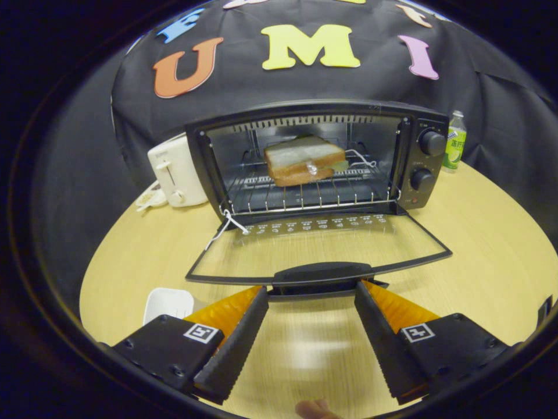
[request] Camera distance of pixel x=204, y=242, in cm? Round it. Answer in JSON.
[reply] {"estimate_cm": 30}
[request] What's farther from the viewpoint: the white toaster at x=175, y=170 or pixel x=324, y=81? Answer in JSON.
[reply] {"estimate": "pixel x=324, y=81"}
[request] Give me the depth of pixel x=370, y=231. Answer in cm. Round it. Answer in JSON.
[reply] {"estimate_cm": 26}
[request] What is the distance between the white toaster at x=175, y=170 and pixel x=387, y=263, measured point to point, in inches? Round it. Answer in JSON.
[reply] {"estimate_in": 16}
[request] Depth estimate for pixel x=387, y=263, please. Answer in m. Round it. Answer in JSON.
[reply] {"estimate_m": 0.21}
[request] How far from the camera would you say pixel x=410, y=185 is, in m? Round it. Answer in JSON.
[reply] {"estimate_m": 0.22}
